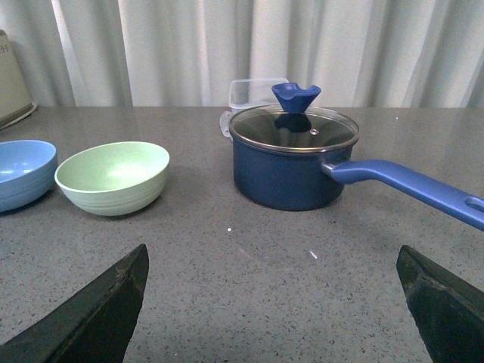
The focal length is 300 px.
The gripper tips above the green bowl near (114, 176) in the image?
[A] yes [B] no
[B]
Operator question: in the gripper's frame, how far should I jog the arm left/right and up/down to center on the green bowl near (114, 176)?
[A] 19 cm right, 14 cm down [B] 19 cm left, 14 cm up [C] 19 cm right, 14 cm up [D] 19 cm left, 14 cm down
[D]
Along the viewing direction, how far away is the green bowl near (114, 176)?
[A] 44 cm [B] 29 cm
[A]
